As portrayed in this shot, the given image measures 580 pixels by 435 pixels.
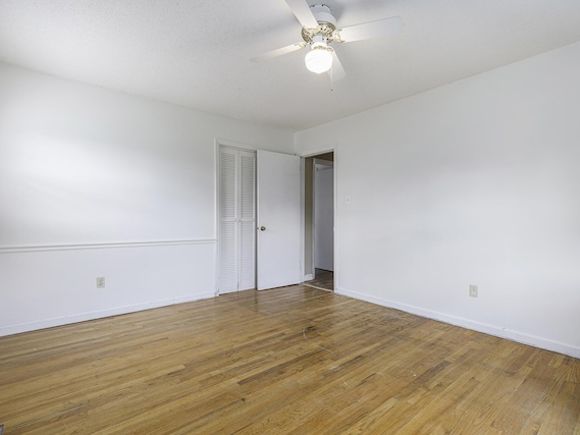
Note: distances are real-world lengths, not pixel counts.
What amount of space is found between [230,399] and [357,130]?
3.35 meters

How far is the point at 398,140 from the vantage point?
350 centimetres

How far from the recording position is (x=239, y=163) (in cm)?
440

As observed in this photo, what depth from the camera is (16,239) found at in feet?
9.42

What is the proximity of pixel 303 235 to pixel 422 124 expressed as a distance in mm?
2429

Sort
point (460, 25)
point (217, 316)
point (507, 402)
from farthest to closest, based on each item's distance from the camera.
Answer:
point (217, 316) > point (460, 25) > point (507, 402)

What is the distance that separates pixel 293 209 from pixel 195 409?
333 cm

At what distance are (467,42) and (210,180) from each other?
3.15 m

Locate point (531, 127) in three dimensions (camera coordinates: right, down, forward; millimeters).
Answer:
(2074, -769, 2496)

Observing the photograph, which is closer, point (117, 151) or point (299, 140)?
point (117, 151)

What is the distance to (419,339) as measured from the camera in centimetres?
264

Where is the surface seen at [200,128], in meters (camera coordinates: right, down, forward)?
(-1.17, -1.17, 3.97)

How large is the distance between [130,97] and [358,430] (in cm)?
379

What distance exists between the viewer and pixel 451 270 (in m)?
3.02

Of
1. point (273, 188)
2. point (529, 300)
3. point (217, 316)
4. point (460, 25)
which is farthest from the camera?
point (273, 188)

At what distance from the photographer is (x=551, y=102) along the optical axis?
239cm

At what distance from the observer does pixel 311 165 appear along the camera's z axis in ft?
16.9

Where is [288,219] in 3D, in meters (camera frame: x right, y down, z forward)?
(-0.01, 0.03, 4.73)

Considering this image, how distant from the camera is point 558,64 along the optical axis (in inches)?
93.1

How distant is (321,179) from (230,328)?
13.2 feet

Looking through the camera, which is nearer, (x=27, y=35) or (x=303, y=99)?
(x=27, y=35)

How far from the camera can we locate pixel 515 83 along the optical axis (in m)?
2.58

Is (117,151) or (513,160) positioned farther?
(117,151)
